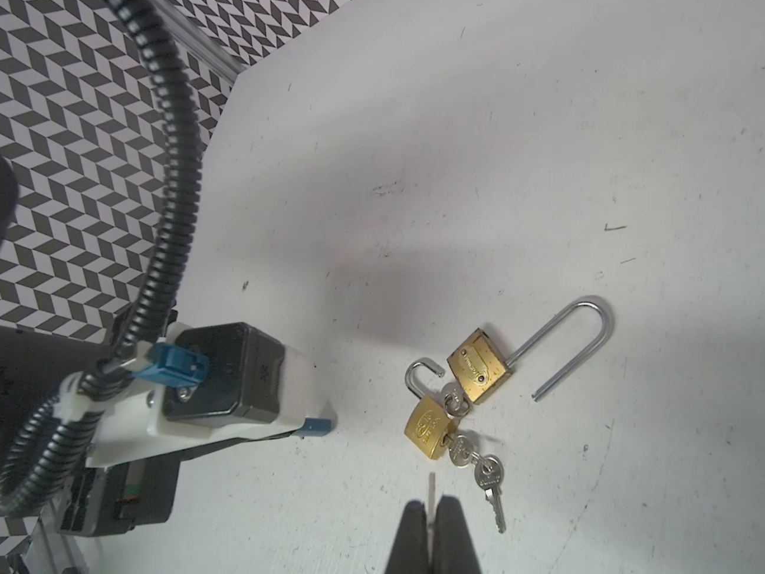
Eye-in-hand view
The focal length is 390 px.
The key located at (490, 471) needs to end up where the small gold lock located at (431, 427) is; how far left/right, up/down and forward/back should it go by the camera's axes?
[1] 3cm right; 1cm up; 2cm forward
[2] 3cm left; 1cm up; 2cm forward

[2]

Is the small gold lock too wide to fit between the fingers when they open to 1.2cm?
[1] Yes
[2] No

[1]

